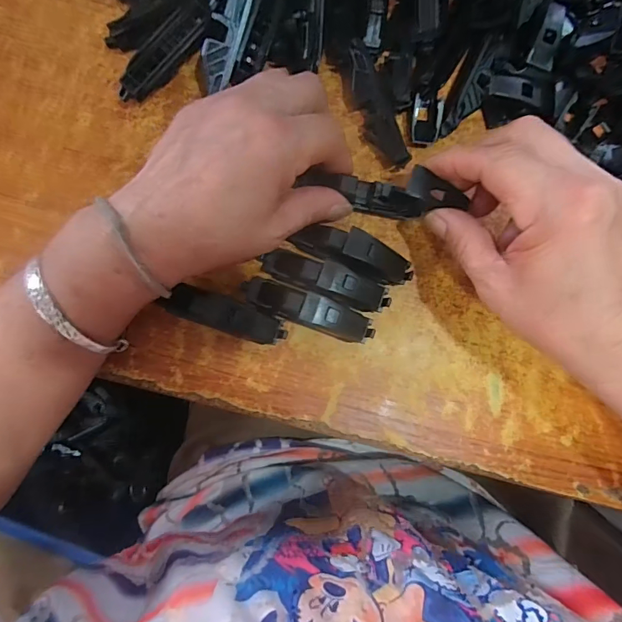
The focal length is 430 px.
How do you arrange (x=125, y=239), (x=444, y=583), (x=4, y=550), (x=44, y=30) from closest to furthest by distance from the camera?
(x=125, y=239) → (x=444, y=583) → (x=44, y=30) → (x=4, y=550)

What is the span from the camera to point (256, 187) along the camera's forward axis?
204 mm

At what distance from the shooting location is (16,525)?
503mm

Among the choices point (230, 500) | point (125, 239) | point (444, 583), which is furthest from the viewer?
point (230, 500)

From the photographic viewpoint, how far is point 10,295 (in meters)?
0.204

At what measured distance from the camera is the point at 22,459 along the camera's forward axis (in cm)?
22.7

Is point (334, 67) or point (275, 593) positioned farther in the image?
point (334, 67)

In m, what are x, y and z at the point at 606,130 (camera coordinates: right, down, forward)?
(0.200, -0.122, 0.293)

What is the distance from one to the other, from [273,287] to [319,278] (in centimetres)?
3.0

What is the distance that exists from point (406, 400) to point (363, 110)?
19.0 centimetres

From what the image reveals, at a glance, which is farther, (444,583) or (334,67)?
(334,67)

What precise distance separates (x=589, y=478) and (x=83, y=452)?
59.0 cm

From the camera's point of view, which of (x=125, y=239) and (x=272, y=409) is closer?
(x=125, y=239)

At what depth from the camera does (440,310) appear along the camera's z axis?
10.82 inches

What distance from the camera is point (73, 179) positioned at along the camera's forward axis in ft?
0.883

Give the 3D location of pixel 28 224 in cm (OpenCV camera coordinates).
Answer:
(-17.2, -5.3, 26.4)

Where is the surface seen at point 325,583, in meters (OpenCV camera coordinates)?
(0.007, 0.139, 0.221)

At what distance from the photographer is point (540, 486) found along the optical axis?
26.9 centimetres

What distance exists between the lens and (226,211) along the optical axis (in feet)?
0.664

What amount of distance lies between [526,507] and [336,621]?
0.299 meters

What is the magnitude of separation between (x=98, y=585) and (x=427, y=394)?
8.76 inches

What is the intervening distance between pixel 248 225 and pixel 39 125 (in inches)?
6.63

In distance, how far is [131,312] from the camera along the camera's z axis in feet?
0.705
